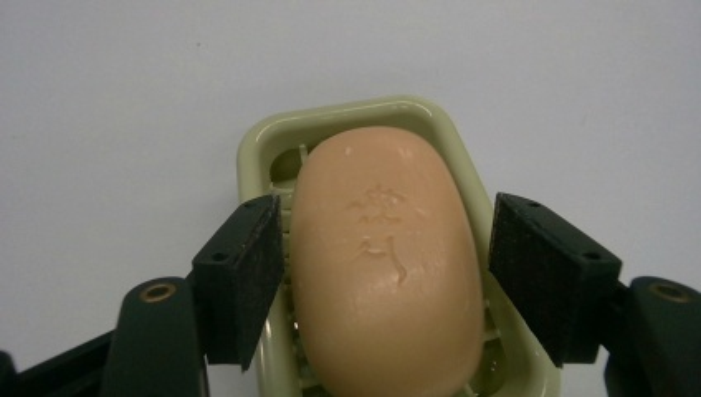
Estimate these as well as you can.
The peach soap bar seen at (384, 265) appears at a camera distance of 3 in.
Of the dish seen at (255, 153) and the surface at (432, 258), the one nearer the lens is the surface at (432, 258).
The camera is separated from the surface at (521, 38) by 8 in.
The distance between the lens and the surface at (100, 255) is 6 in.
